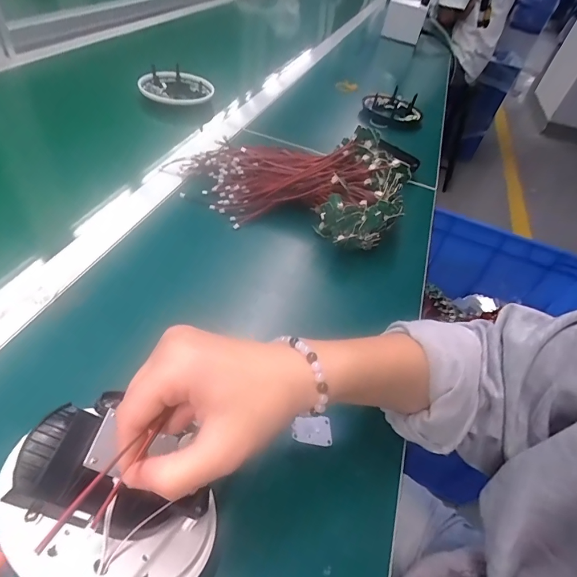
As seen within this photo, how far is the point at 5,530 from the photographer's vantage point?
0.175 metres

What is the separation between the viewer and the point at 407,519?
43.6 centimetres

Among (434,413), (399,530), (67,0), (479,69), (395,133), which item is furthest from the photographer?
(479,69)

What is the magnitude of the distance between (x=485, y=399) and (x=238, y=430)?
7.97 inches

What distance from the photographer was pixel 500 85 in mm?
1939

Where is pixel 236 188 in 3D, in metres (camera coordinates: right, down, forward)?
(-0.069, -0.133, 0.501)

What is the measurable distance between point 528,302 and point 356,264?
2.259ft

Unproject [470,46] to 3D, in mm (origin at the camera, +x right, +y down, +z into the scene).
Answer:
(748, -997, 1549)

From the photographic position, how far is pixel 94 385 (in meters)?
0.349

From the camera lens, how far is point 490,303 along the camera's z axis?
36.62 inches

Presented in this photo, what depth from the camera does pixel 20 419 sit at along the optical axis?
1.008 feet

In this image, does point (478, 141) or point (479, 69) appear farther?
point (478, 141)

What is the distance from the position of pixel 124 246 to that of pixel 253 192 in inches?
6.95

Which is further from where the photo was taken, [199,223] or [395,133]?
[395,133]

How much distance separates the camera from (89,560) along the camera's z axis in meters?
0.184

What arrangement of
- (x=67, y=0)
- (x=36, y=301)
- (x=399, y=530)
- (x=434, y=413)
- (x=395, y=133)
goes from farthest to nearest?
(x=67, y=0) > (x=395, y=133) > (x=399, y=530) > (x=36, y=301) > (x=434, y=413)

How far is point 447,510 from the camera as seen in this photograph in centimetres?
47.4

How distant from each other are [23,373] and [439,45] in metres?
1.749

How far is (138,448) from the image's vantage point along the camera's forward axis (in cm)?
18.2

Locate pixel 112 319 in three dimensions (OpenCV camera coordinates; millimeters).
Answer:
(-177, 31, 378)

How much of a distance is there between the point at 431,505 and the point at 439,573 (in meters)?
0.117

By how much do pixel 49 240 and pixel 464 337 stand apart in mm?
1171

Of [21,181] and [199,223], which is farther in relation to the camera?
[21,181]
